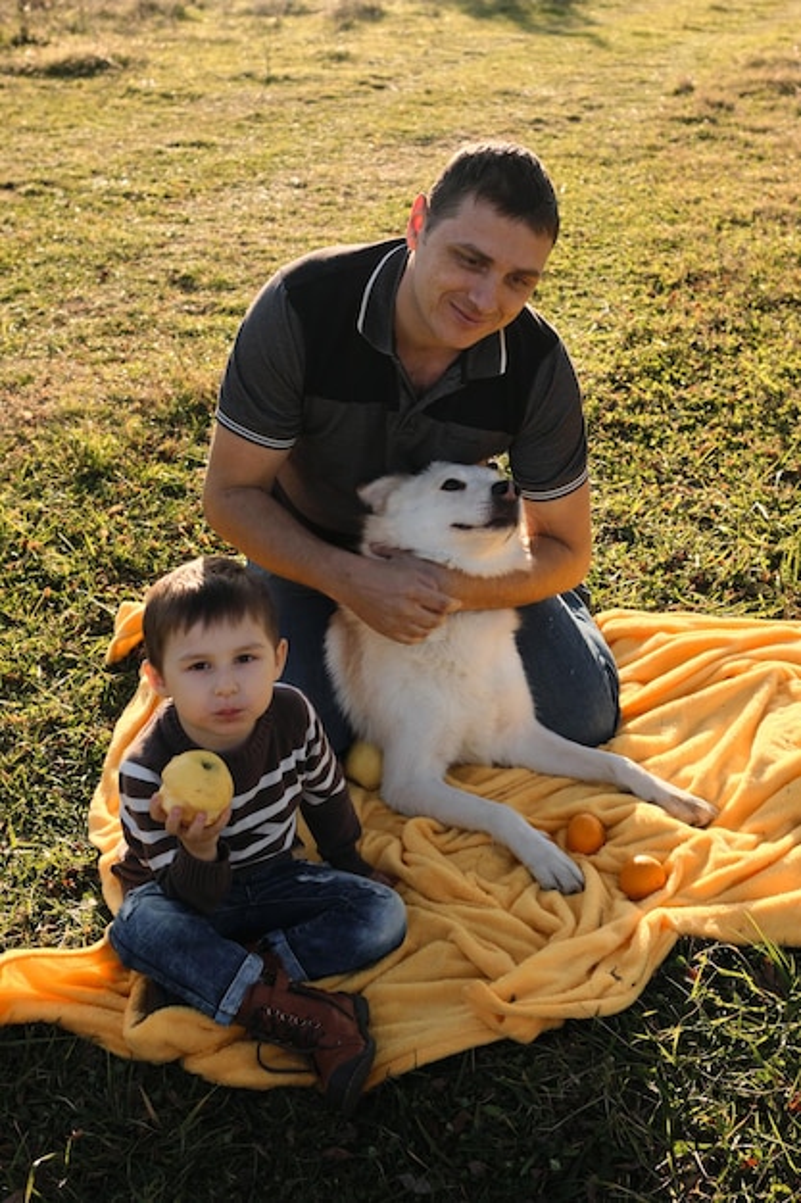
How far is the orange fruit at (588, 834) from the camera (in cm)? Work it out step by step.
Opposite edges: (585, 812), (585, 856)
Actual size ≈ 12.3 cm
Size in pixels = 856 − 812 = 44 px
Focal length ≈ 1100 px
Depth = focal length × actual size / size in pixels = 1100 × 12.3 / 44 = 307.5 cm
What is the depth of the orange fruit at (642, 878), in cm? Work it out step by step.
Opposite edges: (617, 878), (667, 878)
Actual size ≈ 13.0 cm
Size in pixels = 667 − 617 = 50 px
Depth = focal length × actual size / size in pixels = 1100 × 13.0 / 50 = 286.0 cm
